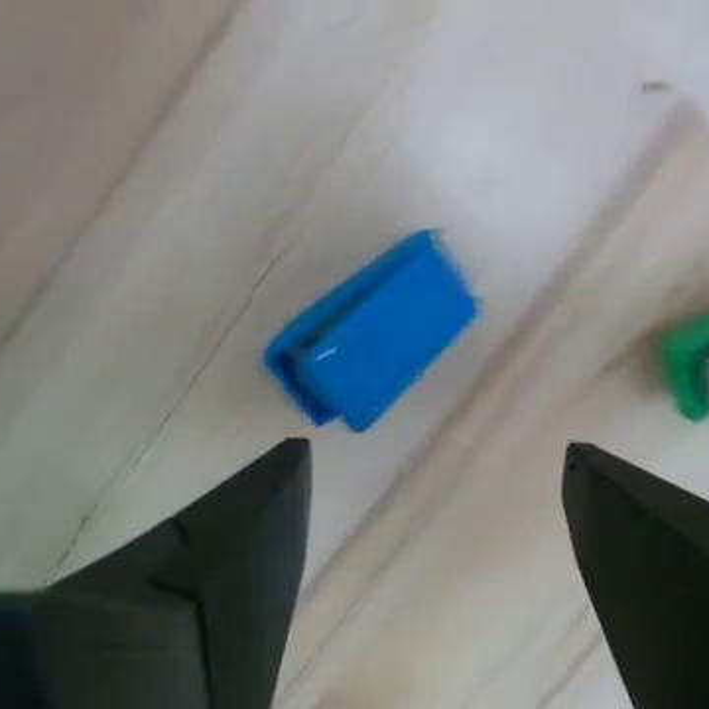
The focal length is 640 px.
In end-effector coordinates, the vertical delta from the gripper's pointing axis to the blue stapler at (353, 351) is 0.8 inches up.
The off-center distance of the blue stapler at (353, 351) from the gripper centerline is 0.6 inches to the left.
